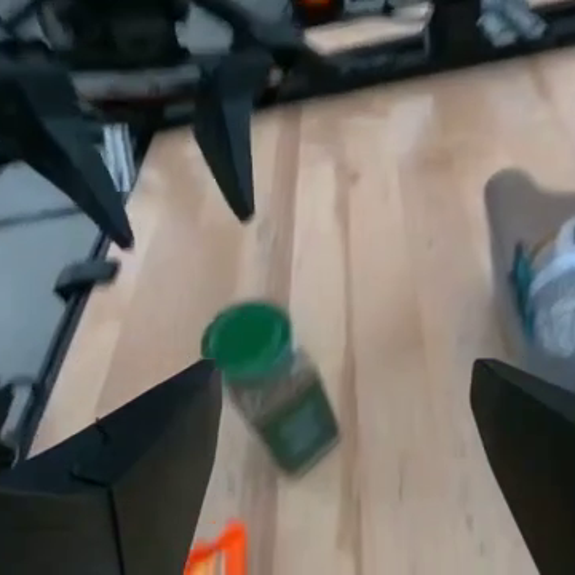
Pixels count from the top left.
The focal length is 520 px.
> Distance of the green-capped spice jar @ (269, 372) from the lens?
roughly 0.228 meters
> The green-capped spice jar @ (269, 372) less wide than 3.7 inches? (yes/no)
yes
